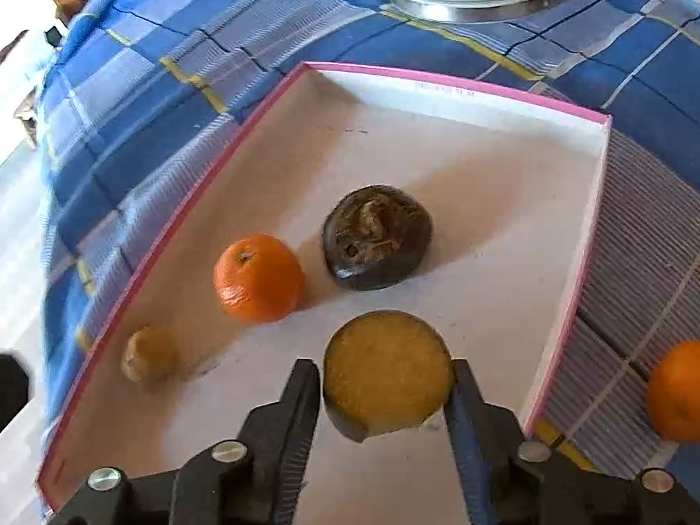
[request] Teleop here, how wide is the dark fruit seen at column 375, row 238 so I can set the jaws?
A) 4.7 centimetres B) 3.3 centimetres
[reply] A
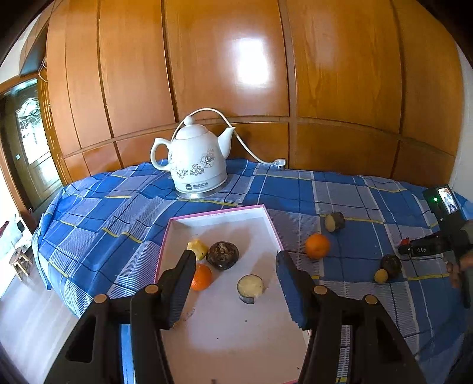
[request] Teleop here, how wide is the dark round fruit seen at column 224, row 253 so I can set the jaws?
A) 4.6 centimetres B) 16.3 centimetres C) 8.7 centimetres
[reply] A
